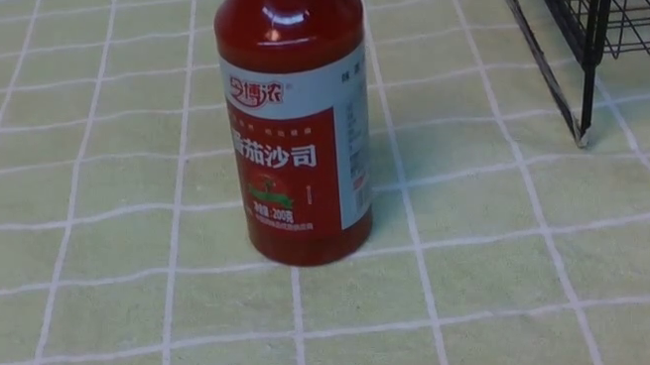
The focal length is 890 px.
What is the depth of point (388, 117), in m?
0.416
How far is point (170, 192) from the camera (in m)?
0.395
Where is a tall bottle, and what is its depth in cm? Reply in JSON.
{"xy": [288, 17], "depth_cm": 28.4}
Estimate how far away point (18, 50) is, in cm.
51.5
